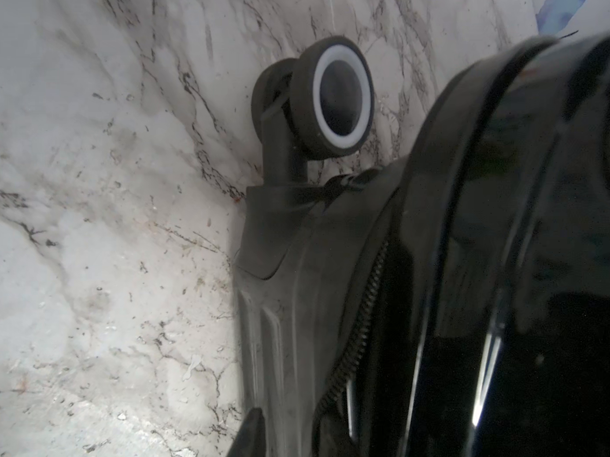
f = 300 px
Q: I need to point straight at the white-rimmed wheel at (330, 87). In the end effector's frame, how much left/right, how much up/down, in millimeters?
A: right: 20 mm, up: 90 mm
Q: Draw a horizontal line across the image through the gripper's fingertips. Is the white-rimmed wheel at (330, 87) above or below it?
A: above
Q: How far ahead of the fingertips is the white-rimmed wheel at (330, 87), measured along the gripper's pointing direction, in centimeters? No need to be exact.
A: 10 cm
